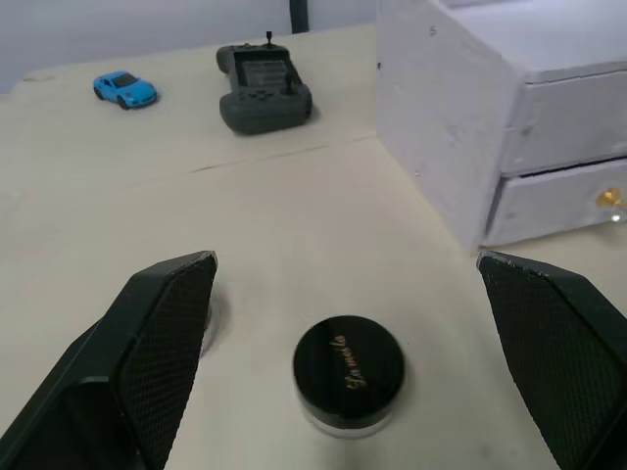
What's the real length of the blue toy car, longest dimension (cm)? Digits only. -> 7
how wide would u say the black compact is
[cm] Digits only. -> 5
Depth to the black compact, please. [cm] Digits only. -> 18
